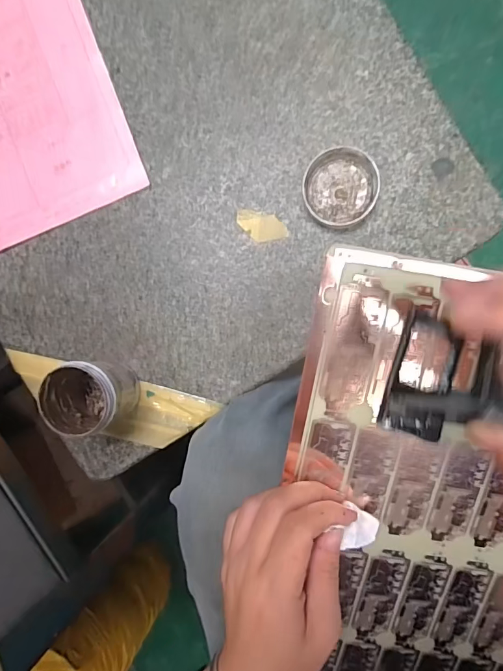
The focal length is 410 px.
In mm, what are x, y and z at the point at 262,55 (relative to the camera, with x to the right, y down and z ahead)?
(11, -215, 346)

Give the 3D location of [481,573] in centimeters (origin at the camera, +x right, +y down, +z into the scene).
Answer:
(16.2, 16.8, 26.5)

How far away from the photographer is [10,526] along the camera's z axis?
28.6 cm

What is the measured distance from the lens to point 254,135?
1.140ft

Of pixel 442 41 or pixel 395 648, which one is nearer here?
pixel 395 648

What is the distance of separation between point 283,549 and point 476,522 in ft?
0.469

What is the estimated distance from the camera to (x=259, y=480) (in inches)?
10.78

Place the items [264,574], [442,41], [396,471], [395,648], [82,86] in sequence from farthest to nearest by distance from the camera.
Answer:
[442,41]
[82,86]
[395,648]
[396,471]
[264,574]

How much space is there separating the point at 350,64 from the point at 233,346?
23.6 centimetres

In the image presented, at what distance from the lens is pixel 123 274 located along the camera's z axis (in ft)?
1.196

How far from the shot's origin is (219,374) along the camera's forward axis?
0.352 meters

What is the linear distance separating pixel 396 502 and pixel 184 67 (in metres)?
0.367

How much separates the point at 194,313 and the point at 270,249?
0.082 metres

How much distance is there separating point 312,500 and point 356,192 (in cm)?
23.5

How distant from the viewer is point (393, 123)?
1.082 ft

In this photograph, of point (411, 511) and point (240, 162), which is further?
point (240, 162)

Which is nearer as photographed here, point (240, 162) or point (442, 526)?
point (442, 526)

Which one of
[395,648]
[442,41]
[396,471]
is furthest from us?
[442,41]

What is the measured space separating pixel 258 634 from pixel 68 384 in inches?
9.33

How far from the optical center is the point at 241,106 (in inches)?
13.72

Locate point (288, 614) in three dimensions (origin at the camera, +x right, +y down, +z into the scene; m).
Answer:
(0.021, 0.150, 0.204)

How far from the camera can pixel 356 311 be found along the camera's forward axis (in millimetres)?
235

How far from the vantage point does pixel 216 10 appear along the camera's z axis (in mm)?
350
